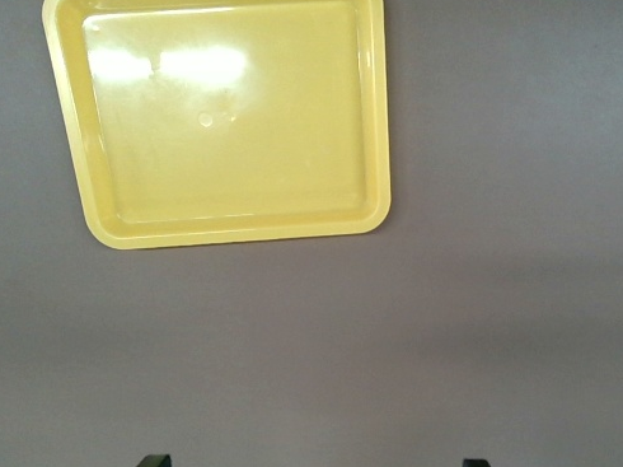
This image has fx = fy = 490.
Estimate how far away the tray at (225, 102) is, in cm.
51.0
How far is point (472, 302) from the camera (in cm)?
60.9
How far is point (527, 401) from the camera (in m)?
0.652
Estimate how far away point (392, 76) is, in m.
0.532
